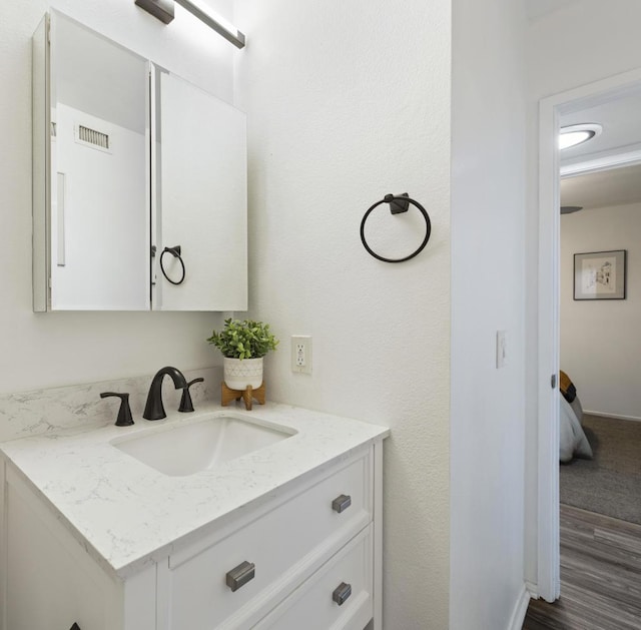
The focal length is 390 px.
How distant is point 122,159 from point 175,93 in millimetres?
300

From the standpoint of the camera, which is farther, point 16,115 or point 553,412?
point 553,412

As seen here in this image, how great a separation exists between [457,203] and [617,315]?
472 cm

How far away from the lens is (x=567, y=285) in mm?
4949

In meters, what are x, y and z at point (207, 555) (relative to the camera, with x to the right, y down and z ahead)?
(-0.19, 0.40, 0.65)

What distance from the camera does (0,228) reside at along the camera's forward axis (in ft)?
3.24

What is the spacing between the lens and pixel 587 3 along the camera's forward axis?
159 cm

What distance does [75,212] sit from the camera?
1.06 m

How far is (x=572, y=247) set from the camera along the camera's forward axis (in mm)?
4938

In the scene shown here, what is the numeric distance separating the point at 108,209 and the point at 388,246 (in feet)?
2.66

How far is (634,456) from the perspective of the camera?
336cm

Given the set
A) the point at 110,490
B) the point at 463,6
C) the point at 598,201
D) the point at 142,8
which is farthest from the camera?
the point at 598,201

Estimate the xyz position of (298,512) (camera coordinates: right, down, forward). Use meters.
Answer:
(-0.05, 0.42, 0.83)

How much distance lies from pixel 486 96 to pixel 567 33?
32.6 inches

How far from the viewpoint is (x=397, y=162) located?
1.09 m

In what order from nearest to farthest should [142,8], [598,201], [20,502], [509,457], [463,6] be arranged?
[20,502] → [463,6] → [142,8] → [509,457] → [598,201]

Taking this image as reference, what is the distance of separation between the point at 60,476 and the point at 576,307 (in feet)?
18.1

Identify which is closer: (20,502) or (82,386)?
(20,502)

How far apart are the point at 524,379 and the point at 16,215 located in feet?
6.24

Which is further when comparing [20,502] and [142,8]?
[142,8]

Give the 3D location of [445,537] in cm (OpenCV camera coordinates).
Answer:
(32, 57, 100)

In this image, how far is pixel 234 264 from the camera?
1.41 m

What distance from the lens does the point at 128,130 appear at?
1172 millimetres
